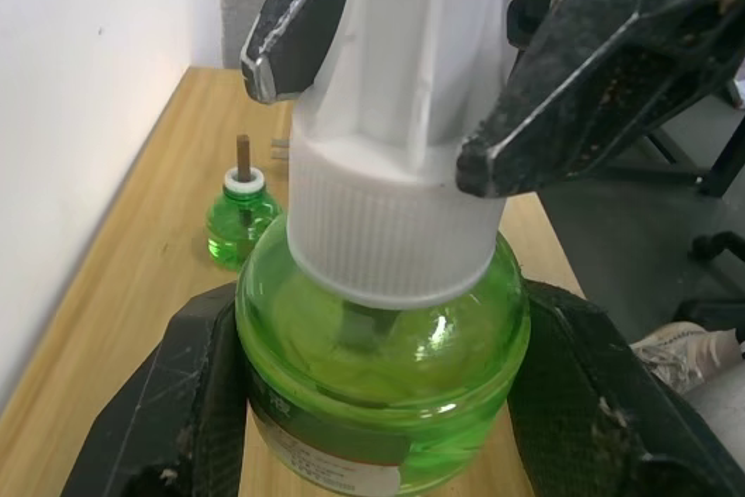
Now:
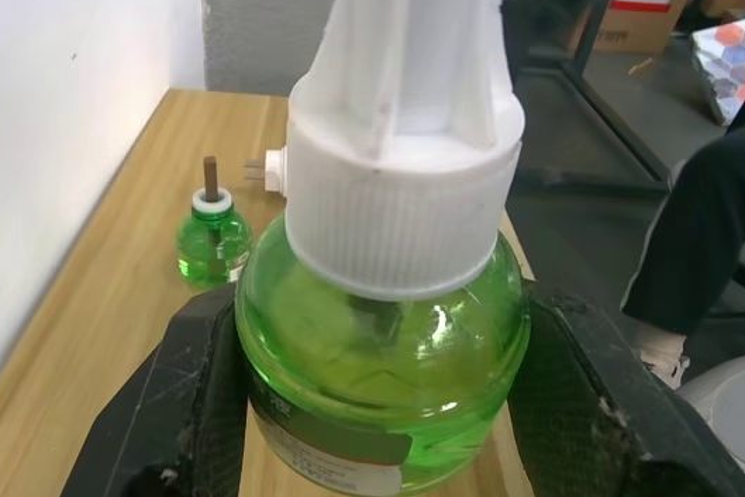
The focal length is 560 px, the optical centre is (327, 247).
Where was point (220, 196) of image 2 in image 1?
[252, 176]
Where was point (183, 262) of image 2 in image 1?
[213, 243]
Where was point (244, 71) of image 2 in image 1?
hidden
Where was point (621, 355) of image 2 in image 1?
on the gripper
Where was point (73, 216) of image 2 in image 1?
[100, 196]
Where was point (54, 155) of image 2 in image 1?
[82, 134]
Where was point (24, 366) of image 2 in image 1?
[57, 348]
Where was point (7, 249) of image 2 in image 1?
[38, 230]
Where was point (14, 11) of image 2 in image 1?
out of view
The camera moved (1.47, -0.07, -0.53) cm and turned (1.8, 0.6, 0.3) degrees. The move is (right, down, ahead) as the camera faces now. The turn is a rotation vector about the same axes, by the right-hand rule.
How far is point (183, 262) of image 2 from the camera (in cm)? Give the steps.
Same point in image 1: (213, 243)
Lens distortion: small
Without the rotation = (213, 243) rotated by (-1.8, -0.6, -0.3) degrees = (207, 261)
Disparity in x = 207 − 183 = 24 px
Pixels from centre = 207 − 327 = -120 px
Depth = (focal length × move right − pixels from centre × move ahead) ÷ disparity = (560 × 1.47 − (-120) × (-0.53)) ÷ 24 = (823.2 − 63.6) ÷ 24 = 759.6 ÷ 24 = 31.7 cm
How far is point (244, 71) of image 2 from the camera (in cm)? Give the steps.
Same point in image 1: hidden, so can't triangulate
Depth by eye ≈ 66.2 cm
